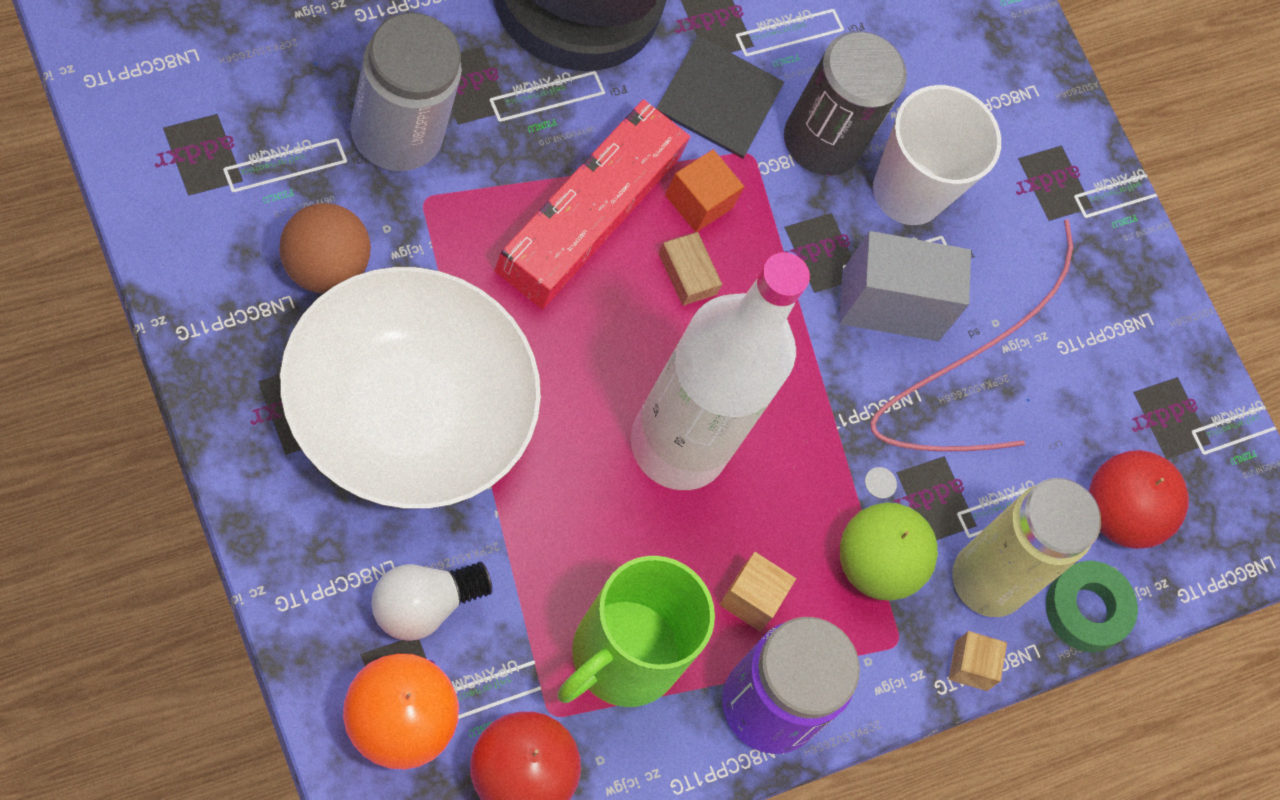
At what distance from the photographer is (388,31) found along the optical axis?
5.457ft

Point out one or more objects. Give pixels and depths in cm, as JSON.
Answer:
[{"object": "ball", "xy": [324, 246], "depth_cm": 165.6}, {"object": "jar", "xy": [1026, 547], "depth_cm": 160.5}]

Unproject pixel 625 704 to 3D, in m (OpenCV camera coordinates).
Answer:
(-0.010, 0.217, 1.636)

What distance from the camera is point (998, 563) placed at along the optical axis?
164.7cm

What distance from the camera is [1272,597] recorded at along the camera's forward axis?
1784 mm

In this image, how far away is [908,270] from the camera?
1.742 metres

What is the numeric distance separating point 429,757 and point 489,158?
1.599ft

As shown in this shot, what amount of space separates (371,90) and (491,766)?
1.631 ft

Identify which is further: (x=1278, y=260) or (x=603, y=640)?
(x=1278, y=260)

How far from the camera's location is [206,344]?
1.678m

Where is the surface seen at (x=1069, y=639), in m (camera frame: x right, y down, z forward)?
(0.322, 0.180, 1.725)

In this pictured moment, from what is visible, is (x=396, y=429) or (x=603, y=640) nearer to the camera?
(x=603, y=640)

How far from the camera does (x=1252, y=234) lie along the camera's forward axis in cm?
305.3

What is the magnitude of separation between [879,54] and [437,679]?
586 mm

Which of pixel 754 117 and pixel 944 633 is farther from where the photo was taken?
pixel 754 117

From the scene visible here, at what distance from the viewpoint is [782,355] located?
1.534 metres

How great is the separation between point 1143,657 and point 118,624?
1.214 m

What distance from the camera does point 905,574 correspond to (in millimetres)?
1662
